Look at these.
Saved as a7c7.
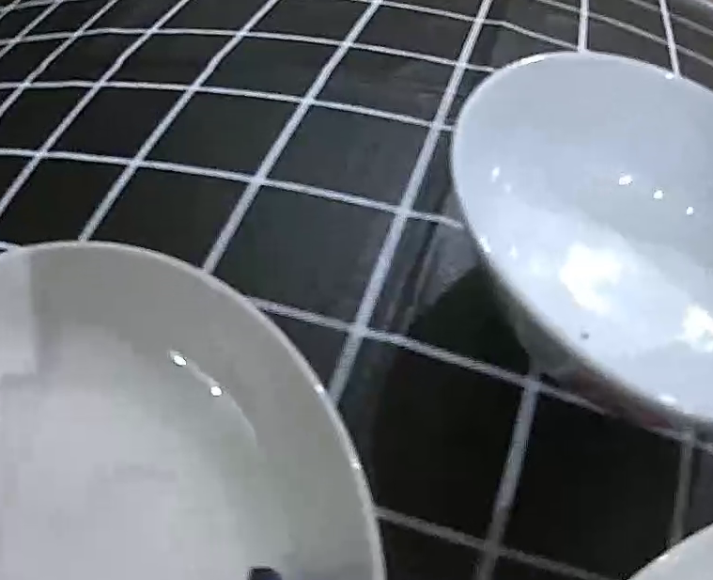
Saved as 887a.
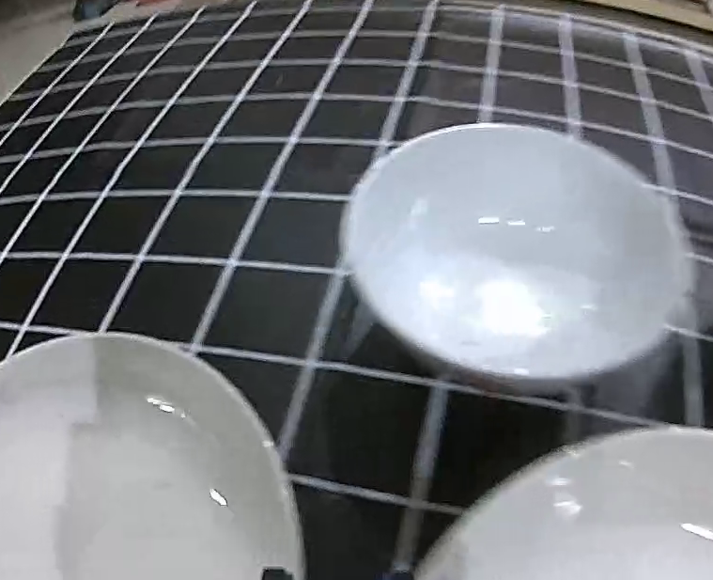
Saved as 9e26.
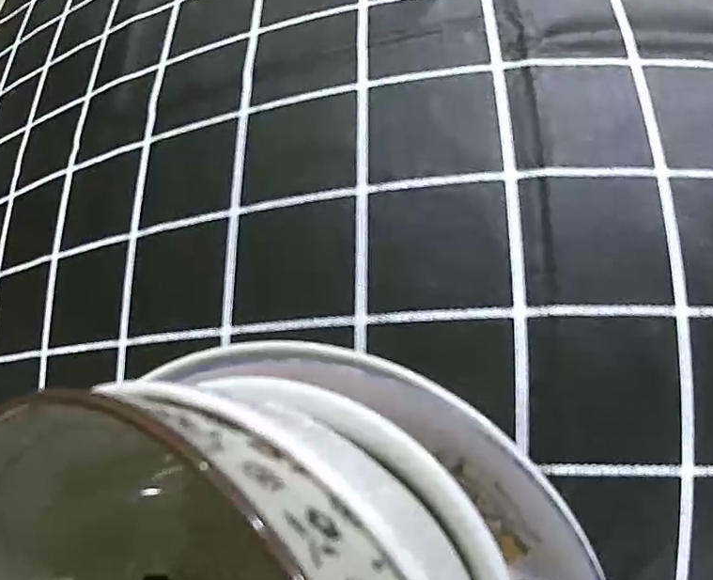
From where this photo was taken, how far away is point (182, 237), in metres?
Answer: 0.239 meters
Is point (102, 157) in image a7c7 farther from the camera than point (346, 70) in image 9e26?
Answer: no
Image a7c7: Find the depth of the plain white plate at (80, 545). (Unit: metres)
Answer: 0.115 meters
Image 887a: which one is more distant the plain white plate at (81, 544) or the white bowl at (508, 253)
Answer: the white bowl
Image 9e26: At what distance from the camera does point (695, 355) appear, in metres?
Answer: 0.163 meters
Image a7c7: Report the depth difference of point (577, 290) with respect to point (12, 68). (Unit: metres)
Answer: -0.077 meters
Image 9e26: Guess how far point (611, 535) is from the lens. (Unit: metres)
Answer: 0.156 meters
